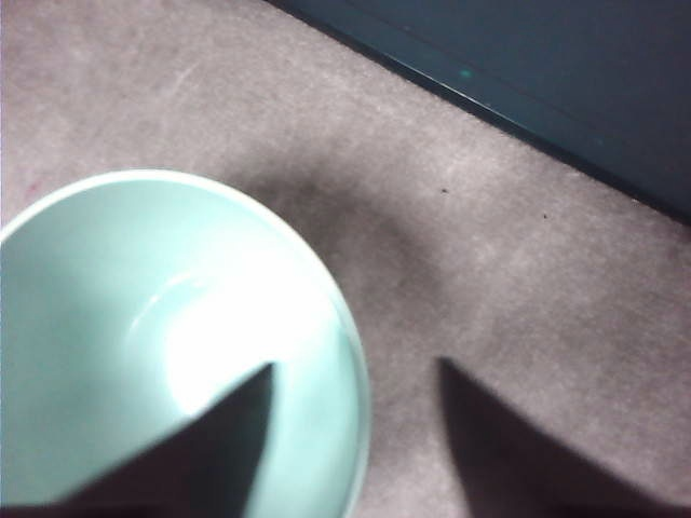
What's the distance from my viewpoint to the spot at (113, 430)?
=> 16.6 centimetres.
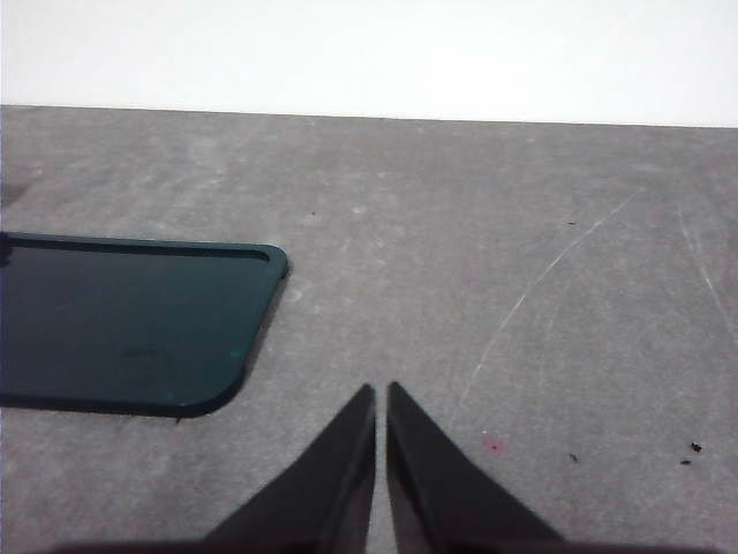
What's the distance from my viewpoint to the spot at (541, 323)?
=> 33.2 centimetres.
